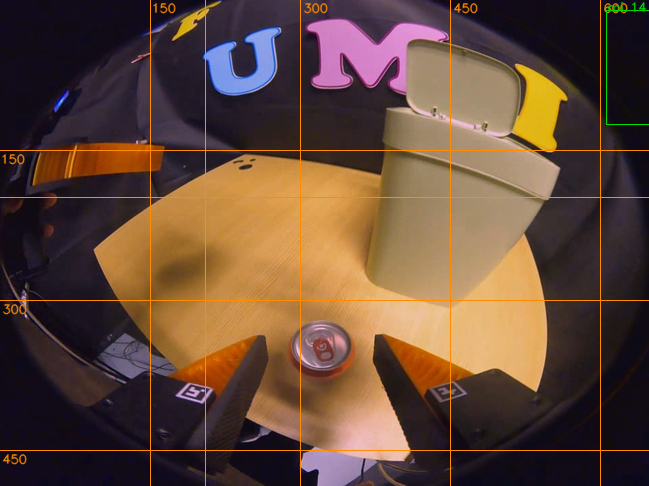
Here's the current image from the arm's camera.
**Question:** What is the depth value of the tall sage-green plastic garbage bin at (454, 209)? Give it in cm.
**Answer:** Approximately 19.1 centimeters

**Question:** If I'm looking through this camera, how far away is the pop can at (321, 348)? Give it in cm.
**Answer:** Approximately 15.2 centimeters

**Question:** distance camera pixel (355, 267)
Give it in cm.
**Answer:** Approximately 36.6 centimeters

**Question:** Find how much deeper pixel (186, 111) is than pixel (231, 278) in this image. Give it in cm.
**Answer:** Approximately 26.8 centimeters

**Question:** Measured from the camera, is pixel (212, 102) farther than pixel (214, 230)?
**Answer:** Yes

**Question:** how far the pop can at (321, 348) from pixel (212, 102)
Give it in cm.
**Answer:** Approximately 89.9 centimeters

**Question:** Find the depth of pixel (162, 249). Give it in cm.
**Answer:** Approximately 39.6 centimeters

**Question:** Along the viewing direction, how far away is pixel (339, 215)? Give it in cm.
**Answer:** Approximately 48.3 centimeters

